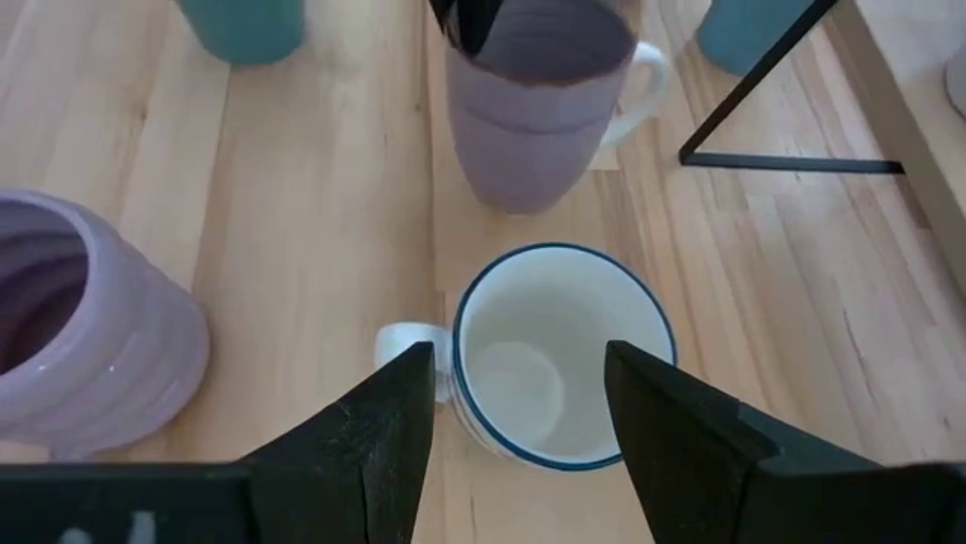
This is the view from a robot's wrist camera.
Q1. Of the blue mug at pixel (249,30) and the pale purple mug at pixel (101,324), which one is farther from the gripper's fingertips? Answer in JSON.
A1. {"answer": "blue mug"}

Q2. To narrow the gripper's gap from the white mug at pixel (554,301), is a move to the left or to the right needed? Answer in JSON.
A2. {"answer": "right"}

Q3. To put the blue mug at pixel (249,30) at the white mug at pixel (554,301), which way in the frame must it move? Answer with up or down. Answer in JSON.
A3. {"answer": "down"}

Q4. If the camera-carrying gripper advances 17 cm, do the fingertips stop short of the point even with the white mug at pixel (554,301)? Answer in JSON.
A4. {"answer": false}

